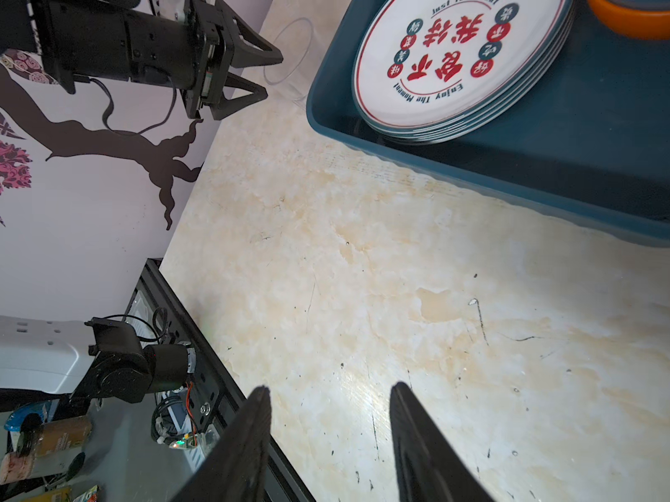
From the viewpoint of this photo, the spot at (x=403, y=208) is 301 millimeters away.
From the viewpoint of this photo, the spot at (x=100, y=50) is 226 millimeters away.
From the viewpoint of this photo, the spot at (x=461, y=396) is 237 millimeters away.
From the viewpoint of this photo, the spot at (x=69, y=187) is 519 millimeters away.
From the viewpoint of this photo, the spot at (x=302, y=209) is 390 millimeters away.
